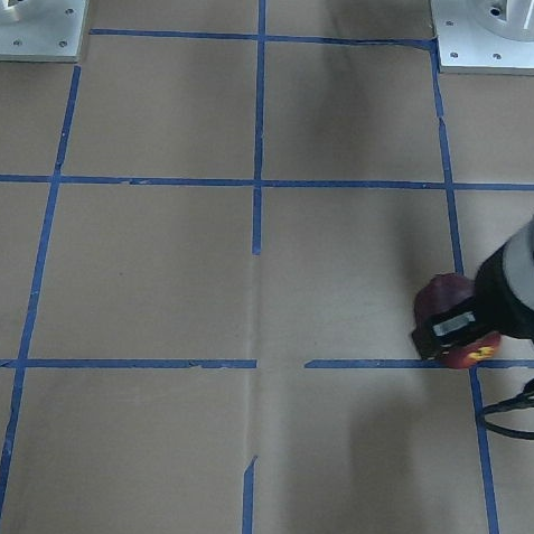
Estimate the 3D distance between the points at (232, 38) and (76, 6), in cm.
22.2
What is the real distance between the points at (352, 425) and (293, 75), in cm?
49.0
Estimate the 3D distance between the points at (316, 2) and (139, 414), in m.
0.650
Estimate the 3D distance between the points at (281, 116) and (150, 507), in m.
0.511
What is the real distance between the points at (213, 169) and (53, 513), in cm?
43.9
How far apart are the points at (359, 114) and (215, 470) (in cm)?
49.7
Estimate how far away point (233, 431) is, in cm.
81.2
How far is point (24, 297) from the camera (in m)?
0.880
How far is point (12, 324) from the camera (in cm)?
86.3
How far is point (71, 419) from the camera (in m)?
0.813
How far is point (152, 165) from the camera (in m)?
0.979
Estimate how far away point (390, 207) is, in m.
0.961
